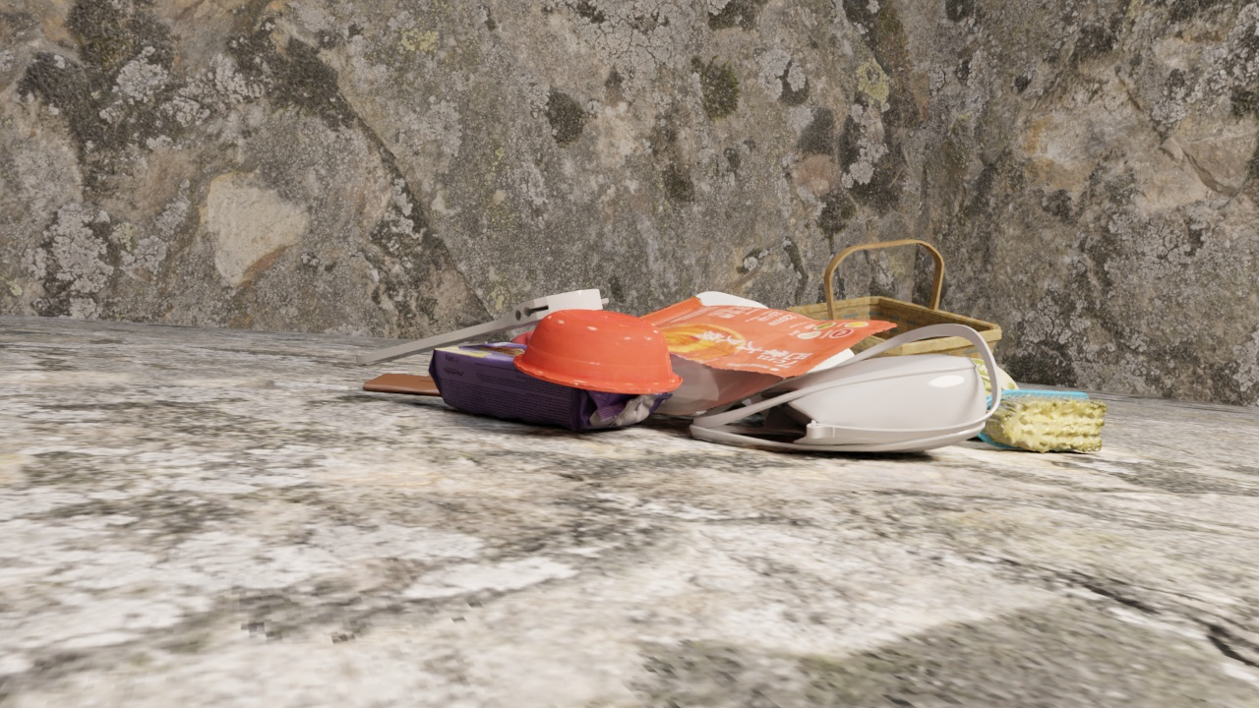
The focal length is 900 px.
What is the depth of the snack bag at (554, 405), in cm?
77.6
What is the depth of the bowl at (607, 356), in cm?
69.1
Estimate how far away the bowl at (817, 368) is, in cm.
89.4
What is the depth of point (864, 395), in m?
0.678
